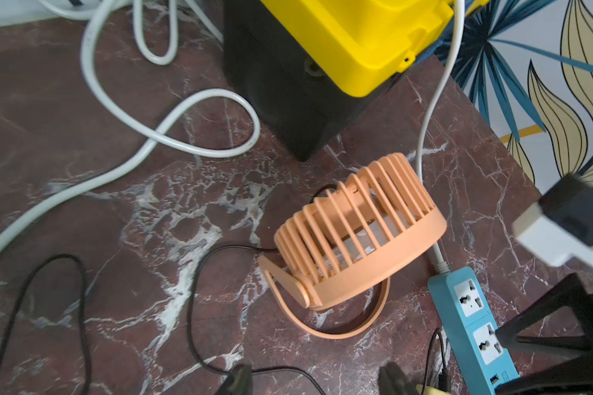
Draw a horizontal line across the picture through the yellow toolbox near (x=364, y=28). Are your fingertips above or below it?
below
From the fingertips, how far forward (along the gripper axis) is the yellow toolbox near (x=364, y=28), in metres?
0.152
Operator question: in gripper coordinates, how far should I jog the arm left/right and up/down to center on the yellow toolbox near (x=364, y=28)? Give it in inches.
1.3 right, 4.6 up
